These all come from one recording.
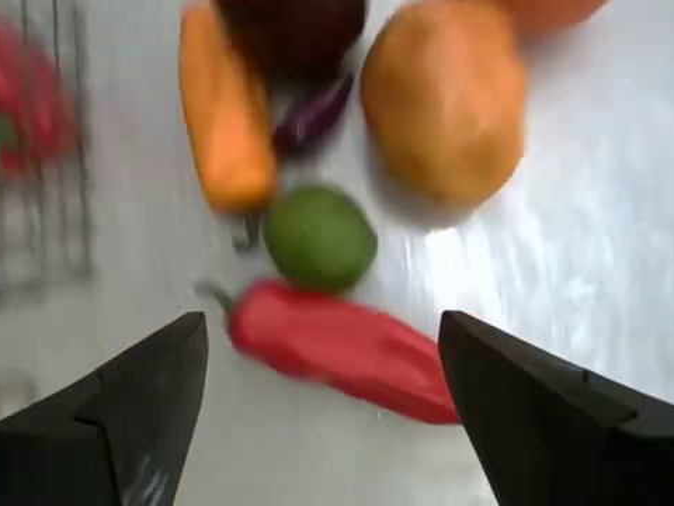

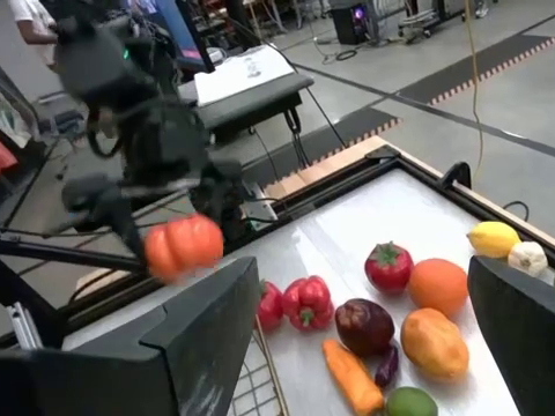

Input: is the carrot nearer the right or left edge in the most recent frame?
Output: right
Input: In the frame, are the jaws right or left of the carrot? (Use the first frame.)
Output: right
